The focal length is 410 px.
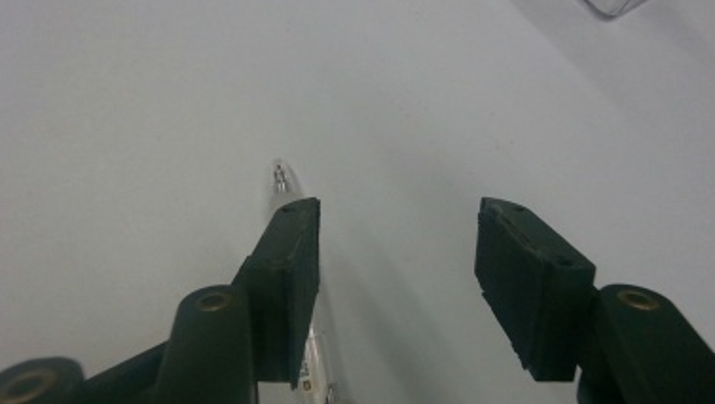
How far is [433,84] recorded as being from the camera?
0.191 m

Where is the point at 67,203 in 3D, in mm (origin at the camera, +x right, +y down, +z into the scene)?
(-112, 1, 159)

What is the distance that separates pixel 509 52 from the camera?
0.657 ft

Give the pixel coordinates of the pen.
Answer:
(311, 357)

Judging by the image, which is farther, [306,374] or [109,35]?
[109,35]

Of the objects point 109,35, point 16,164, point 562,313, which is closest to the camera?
point 562,313

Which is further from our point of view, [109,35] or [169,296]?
[109,35]

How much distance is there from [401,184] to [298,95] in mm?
61

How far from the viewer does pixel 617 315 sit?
0.063 m

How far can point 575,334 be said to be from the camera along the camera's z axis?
0.072m

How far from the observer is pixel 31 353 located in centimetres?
14.1

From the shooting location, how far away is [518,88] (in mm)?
193

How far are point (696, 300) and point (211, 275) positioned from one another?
19.2 cm

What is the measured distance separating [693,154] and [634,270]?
6.8 cm

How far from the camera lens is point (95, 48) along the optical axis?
185 mm

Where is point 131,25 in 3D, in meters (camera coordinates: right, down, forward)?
(-0.104, -0.081, 0.190)

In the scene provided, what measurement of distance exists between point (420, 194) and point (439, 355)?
63 mm

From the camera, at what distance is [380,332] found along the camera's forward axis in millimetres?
151
